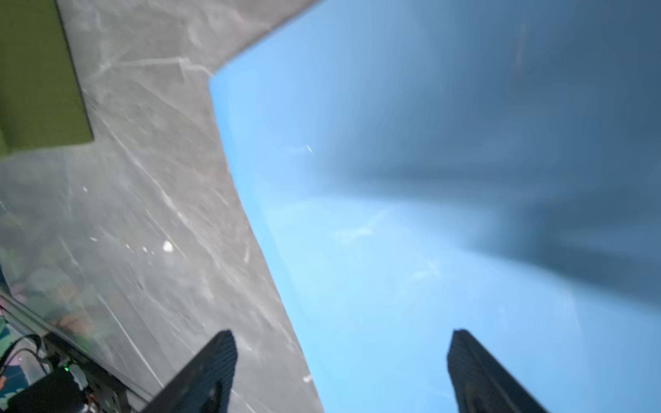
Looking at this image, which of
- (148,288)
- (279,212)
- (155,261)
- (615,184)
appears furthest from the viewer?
(148,288)

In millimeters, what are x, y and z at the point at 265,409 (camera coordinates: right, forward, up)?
(-51, 235, -150)

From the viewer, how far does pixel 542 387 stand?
12.5 cm

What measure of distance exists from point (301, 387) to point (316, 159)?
155 mm

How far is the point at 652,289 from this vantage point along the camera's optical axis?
0.314 feet

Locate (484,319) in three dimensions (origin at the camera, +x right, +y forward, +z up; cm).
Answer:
(7.0, 12.8, -4.8)

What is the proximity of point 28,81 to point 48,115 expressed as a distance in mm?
23

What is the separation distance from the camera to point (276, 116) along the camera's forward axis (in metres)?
0.147

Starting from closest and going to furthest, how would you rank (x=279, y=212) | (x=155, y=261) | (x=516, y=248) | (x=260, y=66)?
(x=516, y=248) → (x=260, y=66) → (x=279, y=212) → (x=155, y=261)

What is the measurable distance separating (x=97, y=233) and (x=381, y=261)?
0.299 meters

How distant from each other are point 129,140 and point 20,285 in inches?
17.67

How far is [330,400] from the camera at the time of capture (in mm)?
194

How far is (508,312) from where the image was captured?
0.399ft

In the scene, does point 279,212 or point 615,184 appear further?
point 279,212

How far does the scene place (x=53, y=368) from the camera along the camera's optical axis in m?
0.426

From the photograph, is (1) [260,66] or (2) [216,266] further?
(2) [216,266]

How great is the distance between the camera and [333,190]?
144mm

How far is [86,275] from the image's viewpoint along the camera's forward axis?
33.4 cm

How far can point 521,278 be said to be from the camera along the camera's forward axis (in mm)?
115

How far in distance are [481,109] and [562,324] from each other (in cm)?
8.8

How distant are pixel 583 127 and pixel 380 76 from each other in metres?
0.075

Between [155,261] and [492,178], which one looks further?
[155,261]

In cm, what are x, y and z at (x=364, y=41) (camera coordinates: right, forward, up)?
(1.5, 11.5, 6.7)
